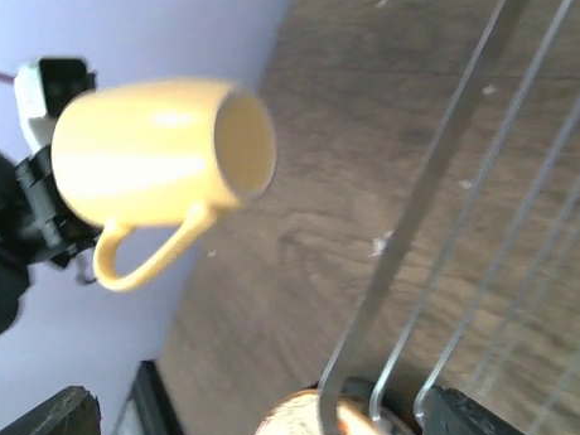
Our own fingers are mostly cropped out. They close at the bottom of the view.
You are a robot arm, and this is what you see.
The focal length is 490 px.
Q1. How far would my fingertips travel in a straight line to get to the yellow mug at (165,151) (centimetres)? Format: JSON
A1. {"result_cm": 16}

